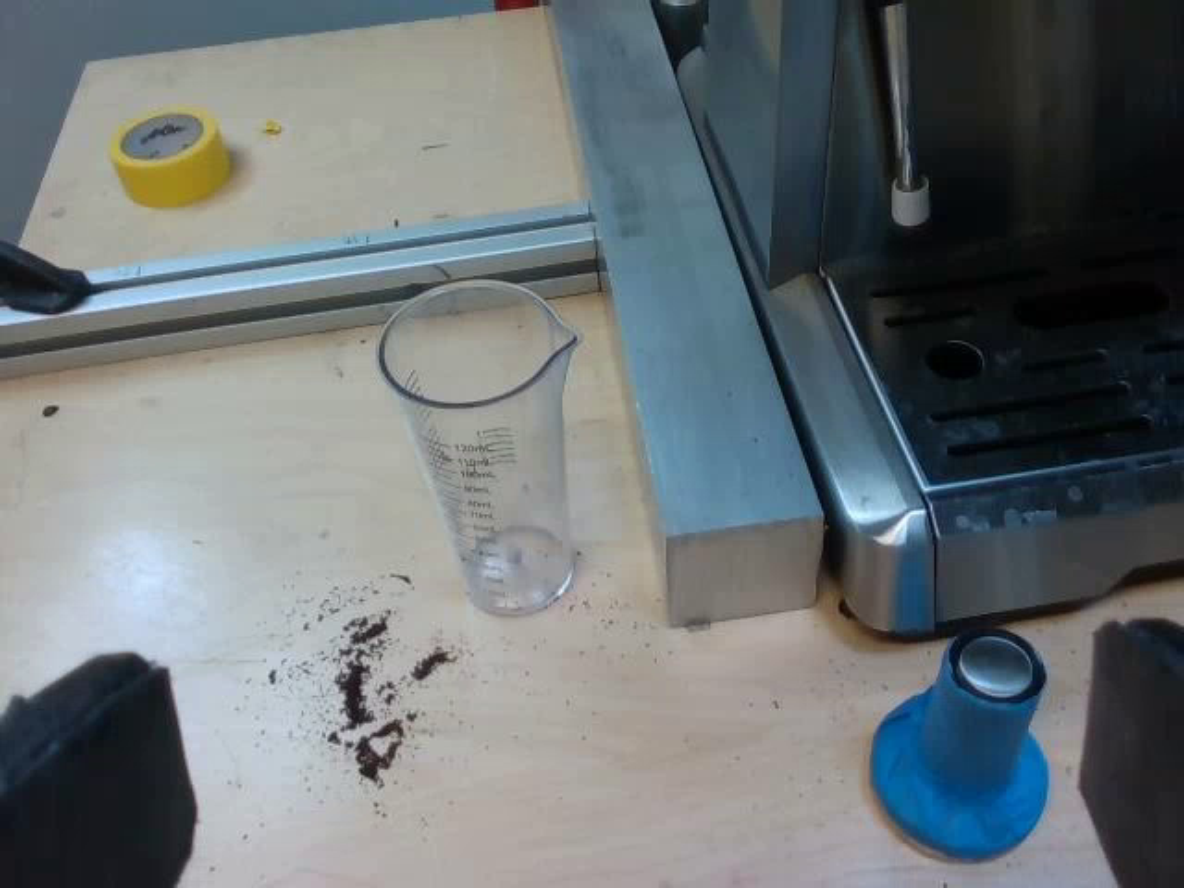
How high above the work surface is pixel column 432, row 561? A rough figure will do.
0 centimetres.
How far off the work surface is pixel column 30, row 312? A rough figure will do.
3 centimetres.
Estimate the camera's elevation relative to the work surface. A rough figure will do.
32 centimetres.
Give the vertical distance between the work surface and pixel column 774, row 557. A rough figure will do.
3 centimetres.
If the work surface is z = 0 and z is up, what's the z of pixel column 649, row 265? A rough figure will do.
5 centimetres.
